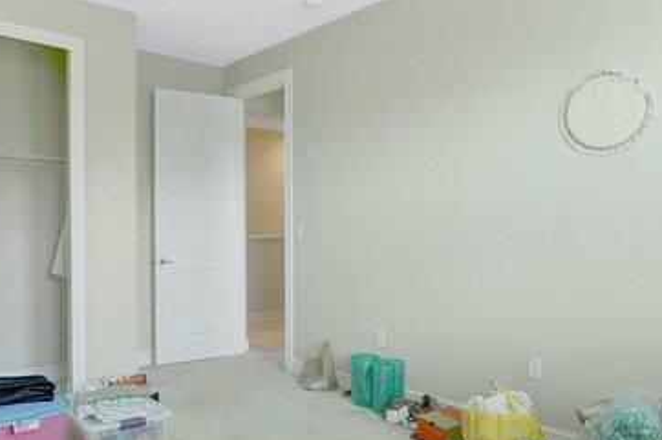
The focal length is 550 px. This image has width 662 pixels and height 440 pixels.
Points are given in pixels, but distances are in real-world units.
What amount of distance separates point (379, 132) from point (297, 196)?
0.95 m

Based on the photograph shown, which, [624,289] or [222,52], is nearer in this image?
[624,289]

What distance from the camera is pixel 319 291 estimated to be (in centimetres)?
424

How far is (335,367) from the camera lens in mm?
4053

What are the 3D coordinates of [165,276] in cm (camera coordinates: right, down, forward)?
(-139, 48, 450)

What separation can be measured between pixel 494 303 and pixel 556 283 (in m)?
0.38

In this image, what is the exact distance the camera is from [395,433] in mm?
3135

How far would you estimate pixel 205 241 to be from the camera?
4733mm

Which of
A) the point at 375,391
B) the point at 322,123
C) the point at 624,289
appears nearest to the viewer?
the point at 624,289

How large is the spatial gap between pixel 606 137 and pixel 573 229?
1.55 ft

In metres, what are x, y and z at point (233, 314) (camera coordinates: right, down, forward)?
(-0.89, 0.86, 4.87)

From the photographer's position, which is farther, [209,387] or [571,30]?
[209,387]

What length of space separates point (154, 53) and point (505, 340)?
3.64 m

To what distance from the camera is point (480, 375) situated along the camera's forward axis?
10.7ft

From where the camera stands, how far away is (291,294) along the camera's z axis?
443 centimetres

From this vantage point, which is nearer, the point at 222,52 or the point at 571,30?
the point at 571,30

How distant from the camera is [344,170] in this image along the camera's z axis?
408 cm

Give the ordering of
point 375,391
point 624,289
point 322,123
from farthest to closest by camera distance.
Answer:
point 322,123
point 375,391
point 624,289

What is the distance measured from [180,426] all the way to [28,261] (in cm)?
185

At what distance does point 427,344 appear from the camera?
354cm

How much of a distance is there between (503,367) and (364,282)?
1137mm

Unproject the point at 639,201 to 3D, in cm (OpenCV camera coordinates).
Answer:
(142, -8, 268)

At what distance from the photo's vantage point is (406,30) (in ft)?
12.1
